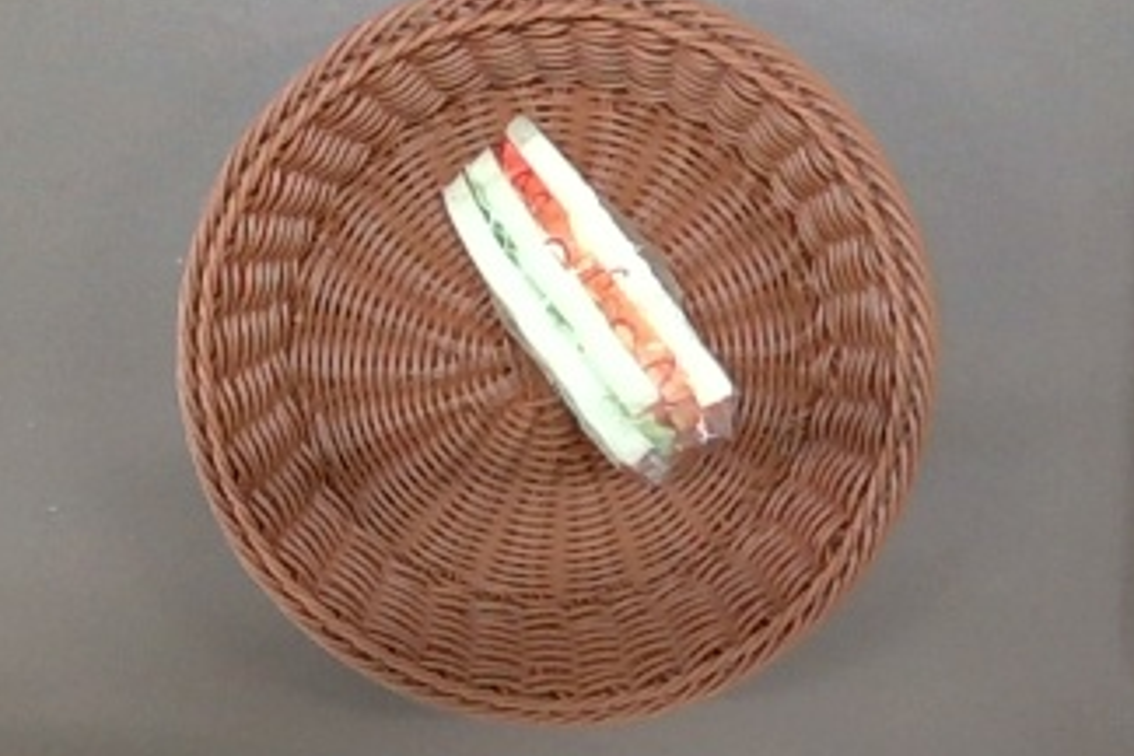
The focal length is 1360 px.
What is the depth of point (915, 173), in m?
0.561
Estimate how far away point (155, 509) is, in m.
0.598
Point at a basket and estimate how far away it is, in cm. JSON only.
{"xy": [397, 470], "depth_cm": 58.2}
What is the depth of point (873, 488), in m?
0.537
